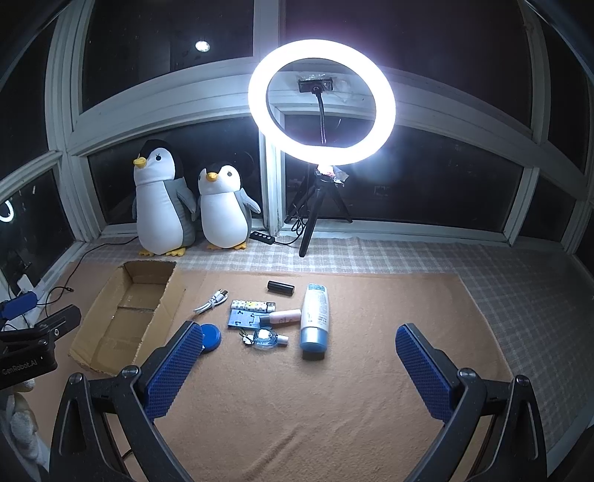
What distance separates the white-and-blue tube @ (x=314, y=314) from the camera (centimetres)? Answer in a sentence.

In camera coordinates, the white-and-blue tube @ (x=314, y=314) has a depth of 36.3 centimetres.

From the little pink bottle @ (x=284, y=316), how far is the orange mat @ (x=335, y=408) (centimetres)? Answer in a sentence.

The direct distance between the little pink bottle @ (x=284, y=316) and the orange mat @ (x=335, y=408) works out to 17.3 centimetres.

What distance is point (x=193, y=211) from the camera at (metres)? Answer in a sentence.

Point (x=193, y=211) appears at a camera distance of 0.508 metres.

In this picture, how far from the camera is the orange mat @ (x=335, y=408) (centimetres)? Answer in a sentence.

The orange mat @ (x=335, y=408) lies at roughly 26.4 centimetres from the camera.

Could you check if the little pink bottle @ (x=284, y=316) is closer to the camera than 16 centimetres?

no

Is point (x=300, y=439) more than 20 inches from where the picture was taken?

no

